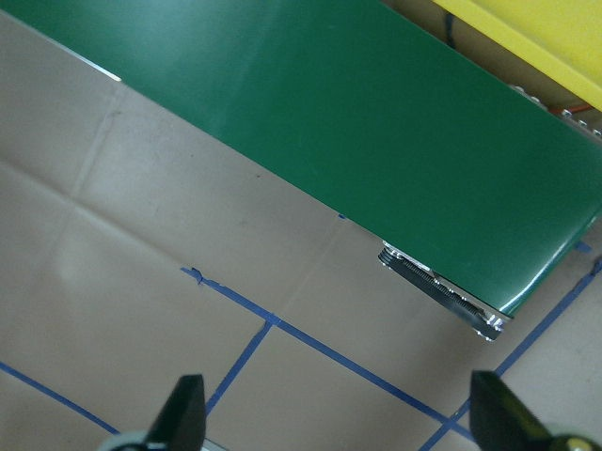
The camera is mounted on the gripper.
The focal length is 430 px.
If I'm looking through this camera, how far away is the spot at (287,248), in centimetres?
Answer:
44.6 cm.
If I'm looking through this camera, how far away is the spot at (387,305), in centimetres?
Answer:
45.3 cm.
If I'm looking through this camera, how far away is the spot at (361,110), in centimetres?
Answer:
32.7 cm.
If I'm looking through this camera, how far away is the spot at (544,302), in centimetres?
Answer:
43.5 cm.
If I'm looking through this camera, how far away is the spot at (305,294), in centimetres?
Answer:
46.0 cm.
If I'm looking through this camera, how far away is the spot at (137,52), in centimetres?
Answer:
32.9 cm.
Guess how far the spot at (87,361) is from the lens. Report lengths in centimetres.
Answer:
51.7 cm.
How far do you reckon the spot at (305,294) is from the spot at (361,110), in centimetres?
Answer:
21.3 cm.
